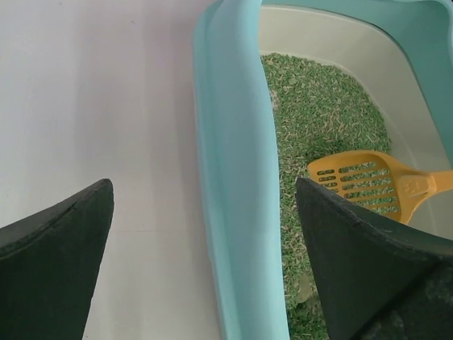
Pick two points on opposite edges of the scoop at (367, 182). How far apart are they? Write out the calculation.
True size ~ 13.7 cm
Endpoints: (308, 170), (431, 196)
Apparent size = sqrt((431 - 308)**2 + (196 - 170)**2) = 126 px
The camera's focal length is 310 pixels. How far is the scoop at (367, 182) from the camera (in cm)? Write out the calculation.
Distance = focal length * true size / apparent size = 310 * 13.7 / 126 = 33.7 cm
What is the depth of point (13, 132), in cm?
33.4
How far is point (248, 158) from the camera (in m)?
0.248
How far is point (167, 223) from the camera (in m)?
0.348
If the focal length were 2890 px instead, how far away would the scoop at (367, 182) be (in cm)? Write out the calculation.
Distance = focal length * true size / apparent size = 2890 * 13.7 / 126 = 314.2 cm
